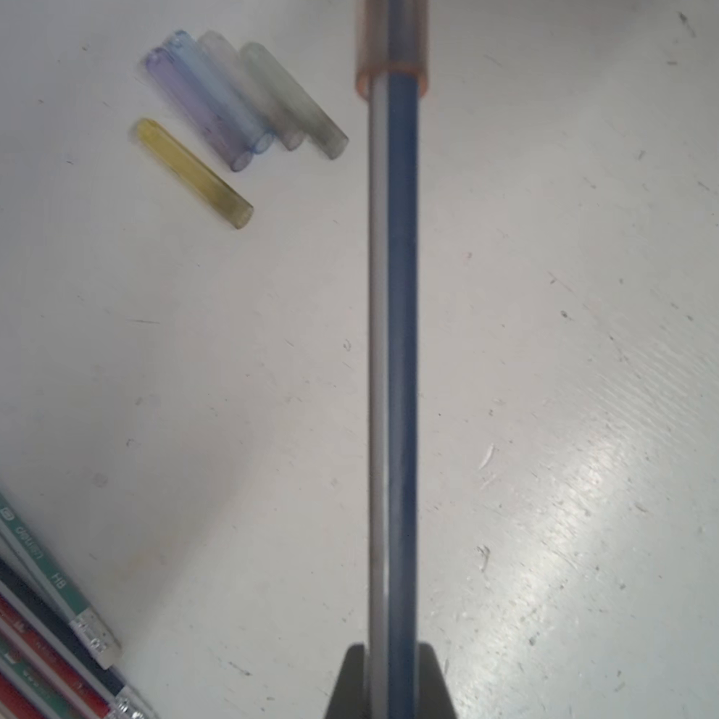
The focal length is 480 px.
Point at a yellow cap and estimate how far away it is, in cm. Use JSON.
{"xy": [193, 175], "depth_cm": 18.4}
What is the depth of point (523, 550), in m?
0.194
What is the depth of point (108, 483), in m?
0.176
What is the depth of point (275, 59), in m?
0.190
